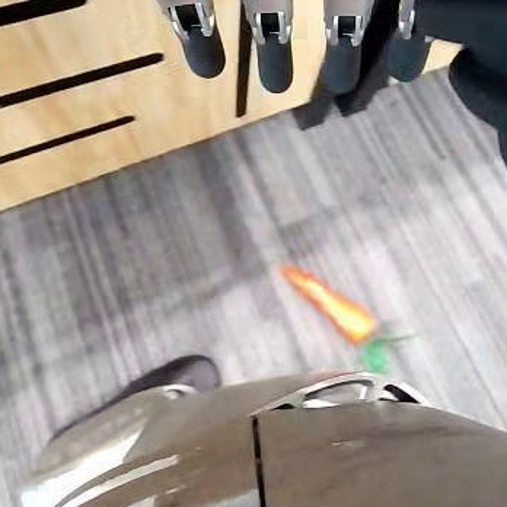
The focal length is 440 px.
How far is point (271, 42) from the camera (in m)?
0.164
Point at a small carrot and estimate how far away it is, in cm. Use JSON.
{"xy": [354, 321], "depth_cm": 63.8}
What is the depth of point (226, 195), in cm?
66.9
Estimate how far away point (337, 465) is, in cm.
13.7
